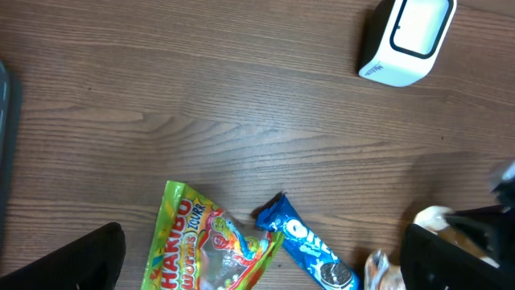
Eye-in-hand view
Tell me how the hand must move, in its own frame, to be at the blue Oreo pack at (315, 258).
1: 7.7 cm to the right / 21.7 cm up / 17.8 cm forward
2: 7.7 cm to the left / 21.7 cm down / 17.8 cm forward
3: 7.7 cm to the left / 21.7 cm up / 17.8 cm forward
4: 7.7 cm to the right / 21.7 cm down / 17.8 cm forward
4: 7.7 cm to the right / 21.7 cm down / 17.8 cm forward
Do we move right or left to line up with the white barcode scanner at (408, 22)?
1: right
2: left
1: right
How far ahead along the tool axis is the white barcode scanner at (408, 22) from the TCP?
1: 8.1 cm
2: 19.9 cm
3: 12.7 cm
4: 31.1 cm
4: 31.1 cm
